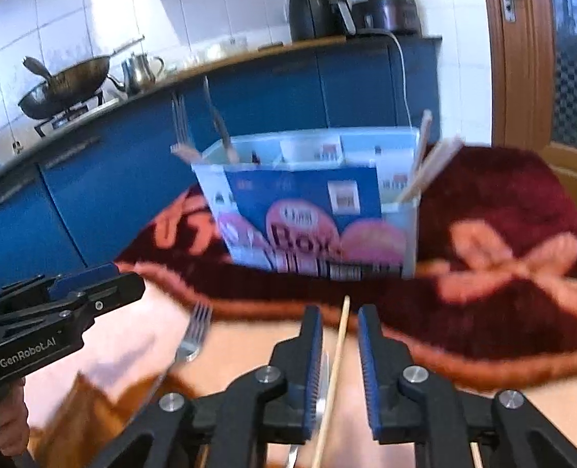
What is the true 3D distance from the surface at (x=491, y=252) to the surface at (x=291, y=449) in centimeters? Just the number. 24.2
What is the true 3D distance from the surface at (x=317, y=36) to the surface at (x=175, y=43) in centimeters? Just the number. 57.1
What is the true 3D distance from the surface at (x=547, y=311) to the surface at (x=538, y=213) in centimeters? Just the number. 14.5
